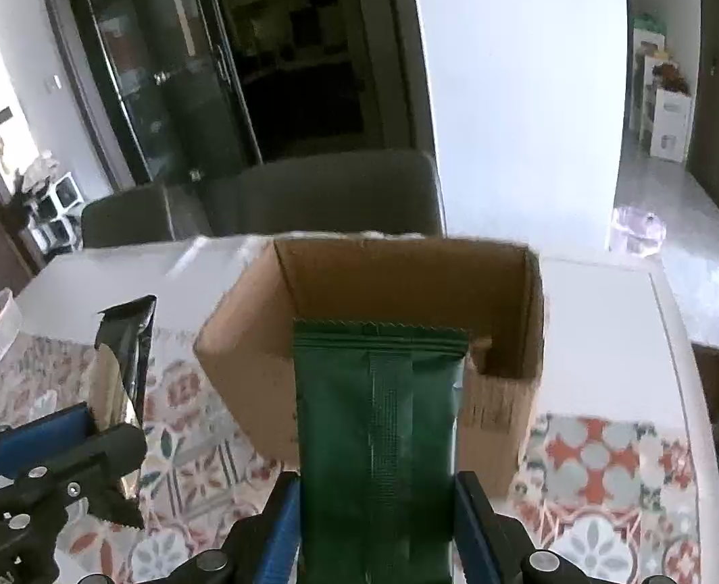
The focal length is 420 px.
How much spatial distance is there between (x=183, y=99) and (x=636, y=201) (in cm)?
246.7

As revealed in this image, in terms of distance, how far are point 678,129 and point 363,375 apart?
3.582 metres

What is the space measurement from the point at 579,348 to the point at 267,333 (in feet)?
1.054

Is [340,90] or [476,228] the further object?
[340,90]

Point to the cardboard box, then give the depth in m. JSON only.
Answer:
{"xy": [499, 425], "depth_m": 0.223}

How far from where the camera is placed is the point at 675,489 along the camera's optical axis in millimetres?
254

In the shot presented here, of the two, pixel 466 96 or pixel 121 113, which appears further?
pixel 121 113

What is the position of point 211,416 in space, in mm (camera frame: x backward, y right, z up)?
(-421, -163, -131)

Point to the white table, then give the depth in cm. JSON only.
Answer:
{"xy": [592, 283], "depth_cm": 47.8}

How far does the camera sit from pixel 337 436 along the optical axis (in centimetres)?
10.8

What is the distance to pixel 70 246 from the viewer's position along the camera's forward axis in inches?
71.70

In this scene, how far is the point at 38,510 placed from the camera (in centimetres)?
7.0

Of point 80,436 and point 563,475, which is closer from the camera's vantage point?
point 80,436

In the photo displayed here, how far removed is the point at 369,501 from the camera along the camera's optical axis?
0.101 meters

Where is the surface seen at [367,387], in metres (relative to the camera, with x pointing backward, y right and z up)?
(-0.112, 0.002, -0.026)

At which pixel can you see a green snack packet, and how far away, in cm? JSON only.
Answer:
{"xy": [377, 458], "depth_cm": 10.5}

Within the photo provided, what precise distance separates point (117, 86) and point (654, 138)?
11.560 feet

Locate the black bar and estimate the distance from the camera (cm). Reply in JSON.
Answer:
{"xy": [121, 371], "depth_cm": 14.6}

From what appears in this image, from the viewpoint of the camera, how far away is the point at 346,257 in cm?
36.5

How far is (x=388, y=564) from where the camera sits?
0.095m

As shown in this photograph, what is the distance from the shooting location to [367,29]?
1.257m
